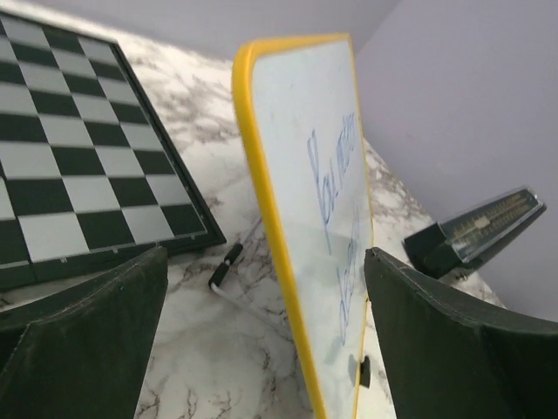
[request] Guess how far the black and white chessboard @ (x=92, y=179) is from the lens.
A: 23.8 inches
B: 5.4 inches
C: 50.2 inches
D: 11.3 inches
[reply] D: 11.3 inches
